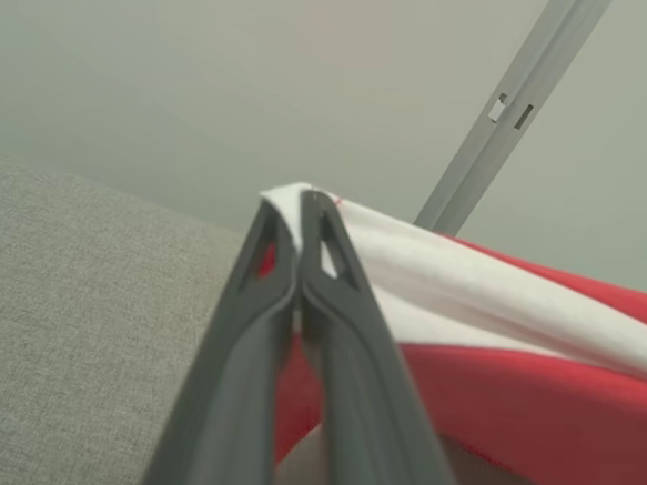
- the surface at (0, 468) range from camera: 7.2 inches.
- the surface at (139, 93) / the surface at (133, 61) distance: 1.5 inches.
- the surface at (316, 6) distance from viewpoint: 22.3 inches.
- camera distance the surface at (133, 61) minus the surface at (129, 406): 13.8 inches.
